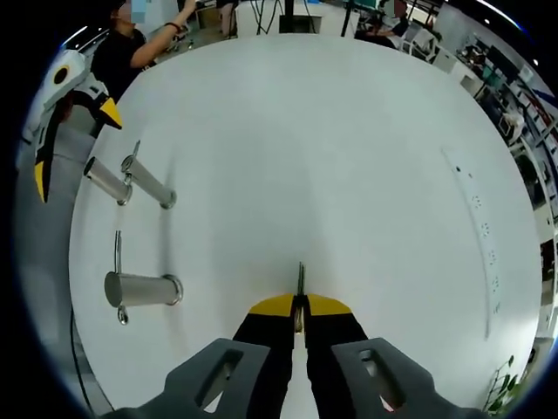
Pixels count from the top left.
Of the cotter pin at x=301, y=278 and the spot at pixel x=191, y=163, the more remote from the camera is the spot at pixel x=191, y=163.
Seen from the camera, the spot at pixel x=268, y=271 lies at a depth of 4.9 inches.
In camera coordinates, the spot at pixel x=176, y=216 has a depth of 5.4 inches.
Relative to the camera, the spot at pixel x=210, y=332 sits at a depth of 4.2 inches.
The spot at pixel x=252, y=242 appears at a camera distance of 5.2 inches.
Looking through the camera, the spot at pixel x=422, y=247 is about 5.3 inches away.
The distance between the camera and the spot at pixel x=356, y=133 comes out to 6.9 inches.
The cotter pin at x=301, y=278 and the spot at pixel x=422, y=247 are 4.5 inches apart.
